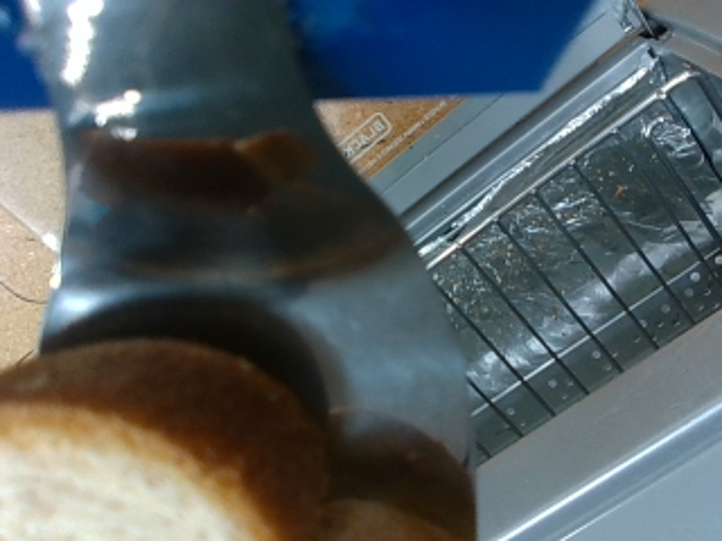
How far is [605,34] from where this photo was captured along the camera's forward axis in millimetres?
301

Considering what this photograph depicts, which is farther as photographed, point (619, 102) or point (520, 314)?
point (520, 314)

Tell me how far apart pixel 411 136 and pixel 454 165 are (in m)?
0.025

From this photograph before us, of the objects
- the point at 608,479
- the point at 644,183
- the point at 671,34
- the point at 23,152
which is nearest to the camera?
the point at 608,479

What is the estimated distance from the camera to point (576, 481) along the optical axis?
0.613 ft

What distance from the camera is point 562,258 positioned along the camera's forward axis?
33.2cm

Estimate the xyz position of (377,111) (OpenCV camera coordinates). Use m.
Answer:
(0.003, -0.074, 0.327)

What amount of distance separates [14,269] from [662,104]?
370 mm

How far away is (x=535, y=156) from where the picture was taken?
310 millimetres

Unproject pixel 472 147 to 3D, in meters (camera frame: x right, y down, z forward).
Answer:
(0.047, -0.056, 0.321)

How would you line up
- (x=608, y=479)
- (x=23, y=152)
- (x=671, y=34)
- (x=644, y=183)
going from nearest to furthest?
(x=608, y=479), (x=671, y=34), (x=644, y=183), (x=23, y=152)

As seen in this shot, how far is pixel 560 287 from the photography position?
33.9 centimetres

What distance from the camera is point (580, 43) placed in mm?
307

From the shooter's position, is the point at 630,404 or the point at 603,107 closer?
the point at 630,404

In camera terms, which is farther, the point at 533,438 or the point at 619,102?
the point at 619,102

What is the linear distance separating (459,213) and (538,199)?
36 millimetres

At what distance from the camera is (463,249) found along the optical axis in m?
0.329

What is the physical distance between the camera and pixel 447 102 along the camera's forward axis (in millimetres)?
321

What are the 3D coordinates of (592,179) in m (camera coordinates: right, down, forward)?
(0.100, -0.040, 0.313)

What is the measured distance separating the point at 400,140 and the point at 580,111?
0.271ft

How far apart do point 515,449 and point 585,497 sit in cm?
2.2

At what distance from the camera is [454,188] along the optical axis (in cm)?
32.4

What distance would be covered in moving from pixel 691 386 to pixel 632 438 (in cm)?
2.0
